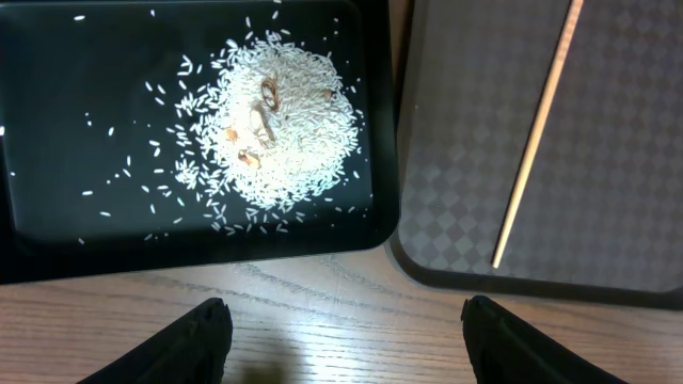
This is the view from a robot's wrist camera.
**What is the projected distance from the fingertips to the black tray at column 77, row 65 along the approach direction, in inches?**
7.1 inches

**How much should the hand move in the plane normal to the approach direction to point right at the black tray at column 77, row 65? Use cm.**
left by 18.3 centimeters, up by 4.7 centimeters

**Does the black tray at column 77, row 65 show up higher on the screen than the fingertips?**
yes

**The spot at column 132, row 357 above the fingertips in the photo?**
no

